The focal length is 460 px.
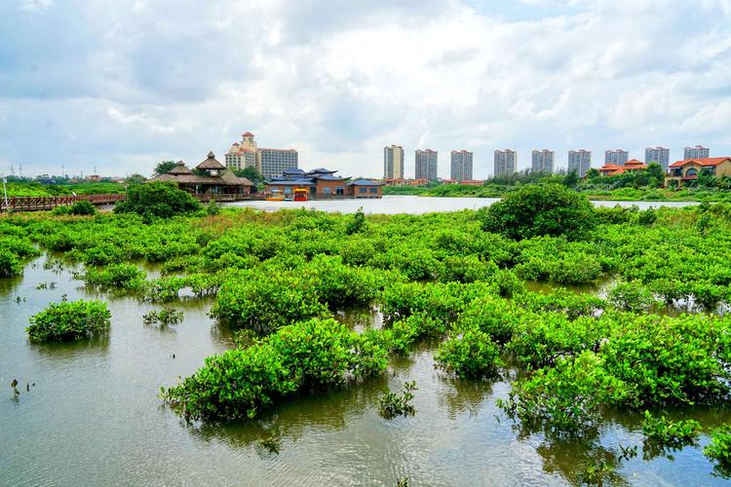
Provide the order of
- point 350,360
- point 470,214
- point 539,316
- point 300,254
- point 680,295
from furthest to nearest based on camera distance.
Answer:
point 470,214, point 300,254, point 680,295, point 539,316, point 350,360

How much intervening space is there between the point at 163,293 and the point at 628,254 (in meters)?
13.6

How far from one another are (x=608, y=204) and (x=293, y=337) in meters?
48.9

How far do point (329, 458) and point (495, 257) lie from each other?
10.6 m

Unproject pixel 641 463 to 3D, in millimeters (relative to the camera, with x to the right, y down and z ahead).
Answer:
(2990, 2378, 4945)

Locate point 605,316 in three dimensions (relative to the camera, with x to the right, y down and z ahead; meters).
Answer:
(4.14, 1.25, 7.88)

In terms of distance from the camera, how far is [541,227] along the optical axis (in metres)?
17.4

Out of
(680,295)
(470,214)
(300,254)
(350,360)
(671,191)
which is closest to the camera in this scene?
(350,360)

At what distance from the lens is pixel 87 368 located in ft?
23.9

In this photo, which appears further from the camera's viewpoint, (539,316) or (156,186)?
(156,186)

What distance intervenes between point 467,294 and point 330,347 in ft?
12.9

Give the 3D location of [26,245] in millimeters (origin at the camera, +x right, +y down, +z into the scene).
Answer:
(-12887, 93, 17391)

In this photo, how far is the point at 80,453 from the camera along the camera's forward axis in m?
5.14

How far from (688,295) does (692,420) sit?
6353 millimetres

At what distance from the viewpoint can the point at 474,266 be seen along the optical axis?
12.3 metres

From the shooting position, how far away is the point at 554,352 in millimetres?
6918

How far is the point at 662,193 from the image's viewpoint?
2210 inches

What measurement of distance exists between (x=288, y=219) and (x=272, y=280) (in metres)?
15.7

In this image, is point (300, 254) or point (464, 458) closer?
point (464, 458)

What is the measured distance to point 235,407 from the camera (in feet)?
18.7

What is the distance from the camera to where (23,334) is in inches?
345

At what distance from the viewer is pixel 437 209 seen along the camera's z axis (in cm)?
4253

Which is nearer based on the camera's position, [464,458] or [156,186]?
[464,458]
